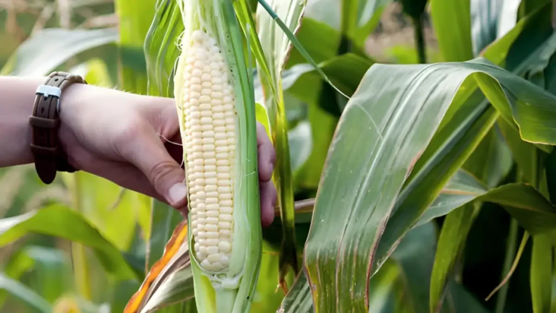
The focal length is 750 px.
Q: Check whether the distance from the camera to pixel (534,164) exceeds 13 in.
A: Yes.
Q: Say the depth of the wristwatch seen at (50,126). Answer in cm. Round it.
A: 62 cm from the camera.
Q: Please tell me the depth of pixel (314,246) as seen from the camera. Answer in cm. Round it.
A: 44 cm from the camera.
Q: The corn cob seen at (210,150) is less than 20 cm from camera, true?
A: No.
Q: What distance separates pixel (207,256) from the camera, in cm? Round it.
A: I'd estimate 47 cm.
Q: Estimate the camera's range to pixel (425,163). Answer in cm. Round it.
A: Around 51 cm.
